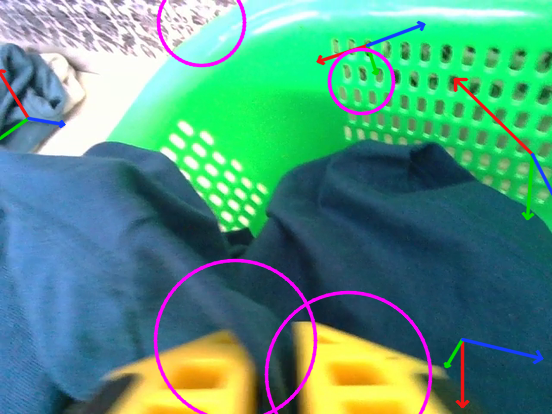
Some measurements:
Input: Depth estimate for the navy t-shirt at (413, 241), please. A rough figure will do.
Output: roughly 14 centimetres
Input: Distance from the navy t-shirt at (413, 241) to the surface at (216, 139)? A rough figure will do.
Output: roughly 10 centimetres
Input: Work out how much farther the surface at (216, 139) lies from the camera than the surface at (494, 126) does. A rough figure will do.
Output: roughly 3 centimetres
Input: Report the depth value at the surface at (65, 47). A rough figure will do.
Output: roughly 34 centimetres
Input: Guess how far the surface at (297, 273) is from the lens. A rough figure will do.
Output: roughly 15 centimetres
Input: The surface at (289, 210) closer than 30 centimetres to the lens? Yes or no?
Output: yes
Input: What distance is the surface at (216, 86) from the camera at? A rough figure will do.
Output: roughly 15 centimetres
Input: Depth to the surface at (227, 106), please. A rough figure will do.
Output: roughly 16 centimetres
